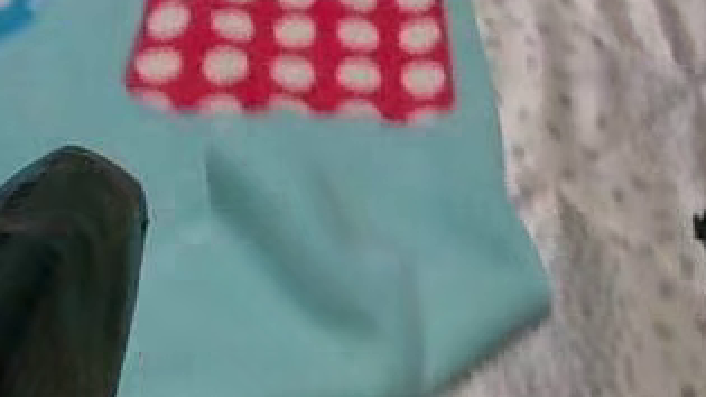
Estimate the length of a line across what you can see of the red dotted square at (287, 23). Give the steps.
Physical size ≈ 13.5 cm
Endpoints: (145, 16), (447, 32)
Size in pixels = √((447 − 145)² + (32 − 16)²) = 302 px
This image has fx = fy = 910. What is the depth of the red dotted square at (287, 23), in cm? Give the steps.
Depth = focal length × physical size / size in pixels = 910 × 13.5 / 302 = 40.7 cm
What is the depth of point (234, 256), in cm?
30.0
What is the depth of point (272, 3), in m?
0.42
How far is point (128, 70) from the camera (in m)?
0.37
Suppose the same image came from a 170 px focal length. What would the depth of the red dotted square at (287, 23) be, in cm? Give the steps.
Depth = focal length × physical size / size in pixels = 170 × 13.5 / 302 = 7.6 cm
